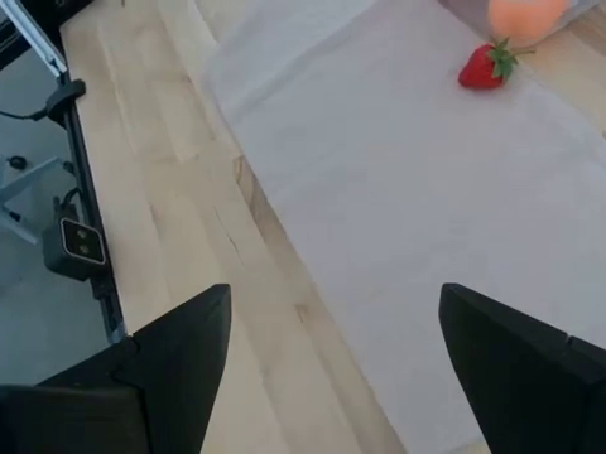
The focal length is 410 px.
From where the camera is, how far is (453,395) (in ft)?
0.853

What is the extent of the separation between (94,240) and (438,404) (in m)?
0.335

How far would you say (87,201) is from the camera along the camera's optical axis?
45.0cm

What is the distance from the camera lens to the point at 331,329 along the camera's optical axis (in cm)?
30.3

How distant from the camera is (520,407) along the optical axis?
75 mm

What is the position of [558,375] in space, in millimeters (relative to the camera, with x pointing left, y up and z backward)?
(-41, -24, -65)

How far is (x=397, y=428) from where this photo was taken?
26.5 cm

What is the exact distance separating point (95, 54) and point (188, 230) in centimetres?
33.5

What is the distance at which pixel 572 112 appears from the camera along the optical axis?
298 mm

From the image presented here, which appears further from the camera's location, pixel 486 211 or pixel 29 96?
pixel 29 96

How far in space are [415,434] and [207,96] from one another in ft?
1.220

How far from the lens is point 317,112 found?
37.9 cm

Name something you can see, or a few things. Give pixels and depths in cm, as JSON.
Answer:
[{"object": "strawberry", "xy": [482, 68], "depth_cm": 31.9}]

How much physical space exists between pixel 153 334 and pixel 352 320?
0.239m

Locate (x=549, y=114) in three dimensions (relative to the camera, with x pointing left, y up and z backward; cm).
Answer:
(-18.4, 8.4, -30.3)

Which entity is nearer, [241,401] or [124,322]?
[241,401]

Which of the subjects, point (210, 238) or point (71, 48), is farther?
point (71, 48)

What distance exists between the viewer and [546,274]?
0.266 metres
